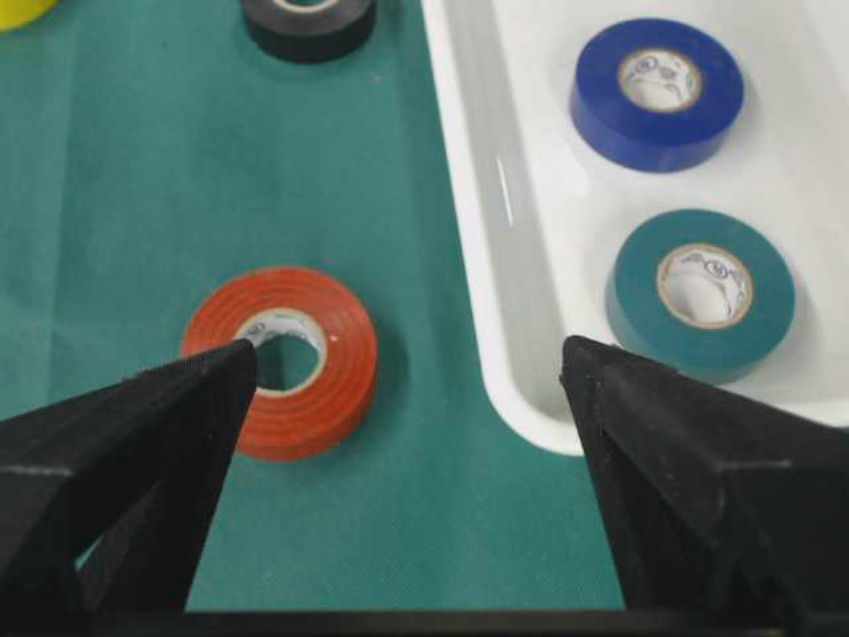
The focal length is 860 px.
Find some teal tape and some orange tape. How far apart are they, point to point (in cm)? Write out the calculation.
Teal tape: pixel (714, 352), depth ≈ 32.0 cm
Orange tape: pixel (296, 424), depth ≈ 31.0 cm
Offset across the image ≈ 15.6 cm
Depth offset = 32.0 − 31.0 = 1.0 cm
Distance = √(offset across the image² + depth offset²) = √(15.6² + 1.0²) = 15.6 cm
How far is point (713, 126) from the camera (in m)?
0.367
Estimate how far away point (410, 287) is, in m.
0.353
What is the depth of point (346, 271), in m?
0.356
